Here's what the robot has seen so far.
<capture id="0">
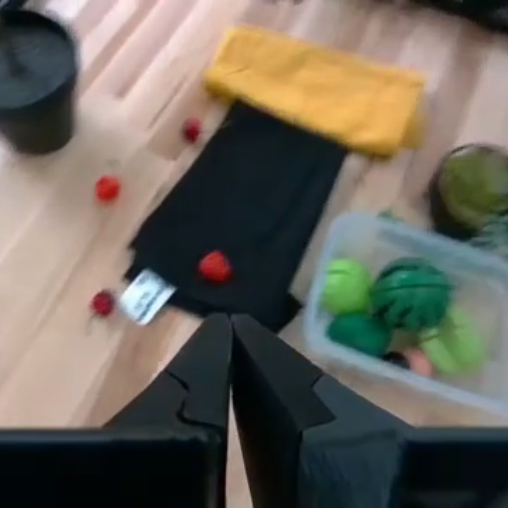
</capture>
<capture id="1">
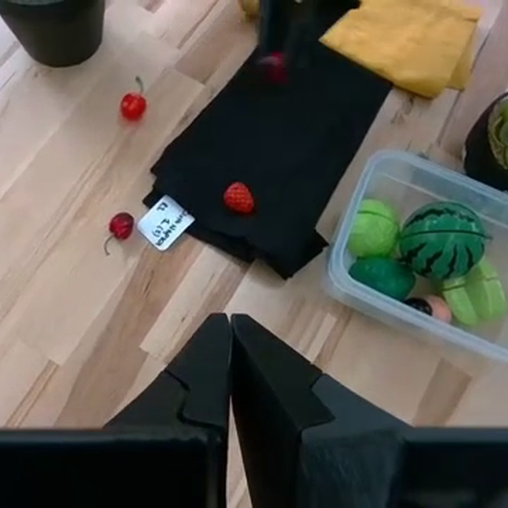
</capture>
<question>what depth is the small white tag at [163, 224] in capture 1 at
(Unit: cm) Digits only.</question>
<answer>41.1</answer>
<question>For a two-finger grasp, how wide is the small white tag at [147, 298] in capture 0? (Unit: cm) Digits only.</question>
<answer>4.5</answer>
